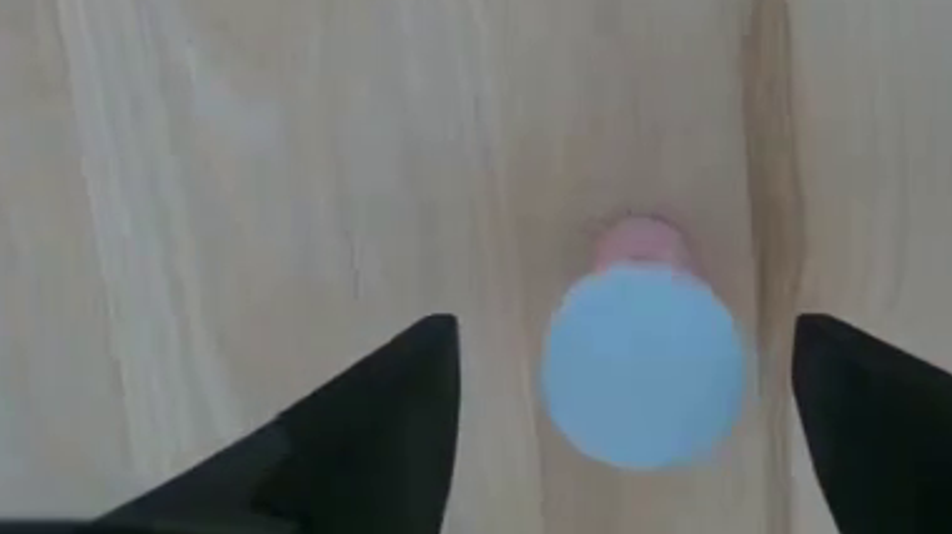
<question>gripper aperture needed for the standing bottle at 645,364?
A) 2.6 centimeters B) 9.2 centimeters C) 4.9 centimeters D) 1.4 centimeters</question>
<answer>A</answer>
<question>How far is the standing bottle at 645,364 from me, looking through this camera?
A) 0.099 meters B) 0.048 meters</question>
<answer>A</answer>
